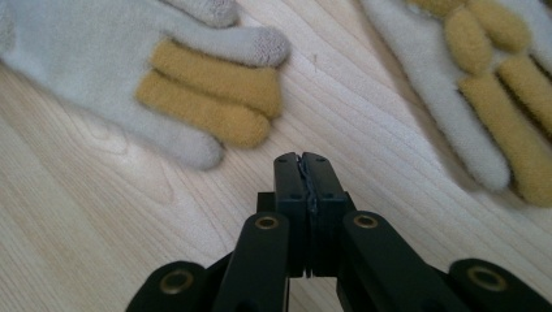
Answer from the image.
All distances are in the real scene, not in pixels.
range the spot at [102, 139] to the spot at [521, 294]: 17 centimeters.
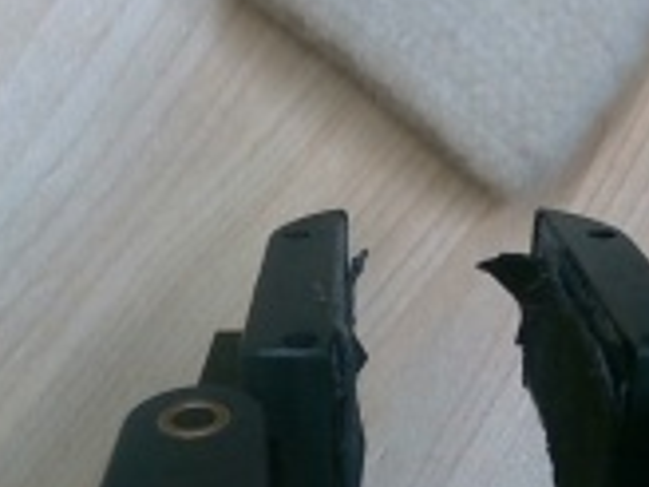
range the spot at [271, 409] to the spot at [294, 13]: 9 centimeters.
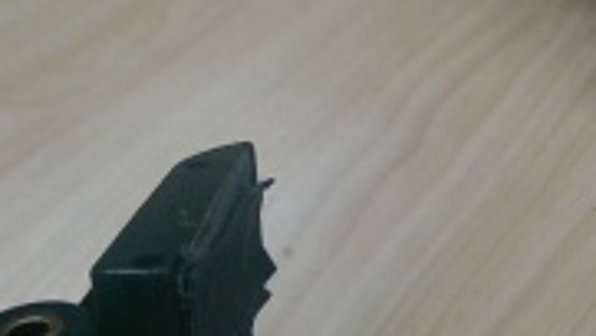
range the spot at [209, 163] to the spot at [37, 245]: 17 centimeters.
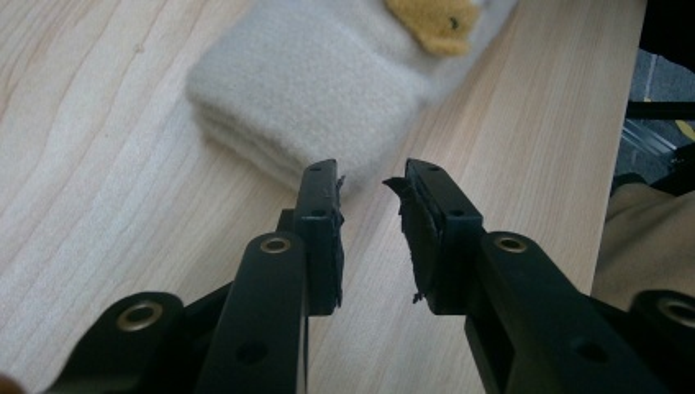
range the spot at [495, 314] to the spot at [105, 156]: 14 centimeters.
